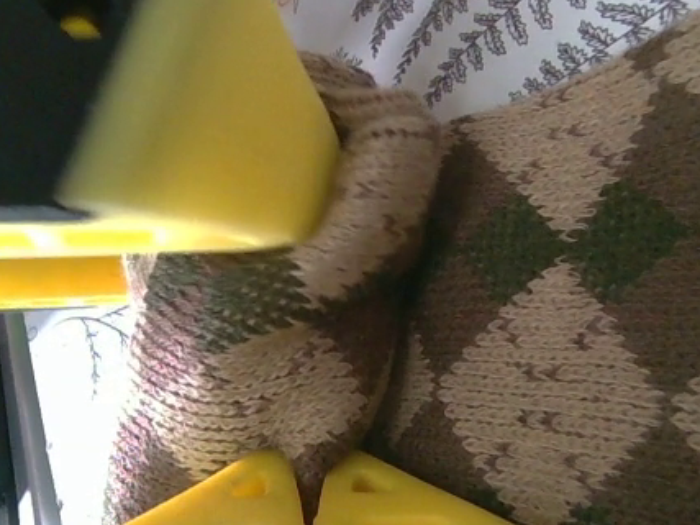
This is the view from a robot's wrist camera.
pixel 13,458 observed depth: 8 in.
pixel 195,378 depth estimate: 3 in.
pixel 525,474 camera range: 3 in.
pixel 387,151 distance from pixel 631,478: 2 in.
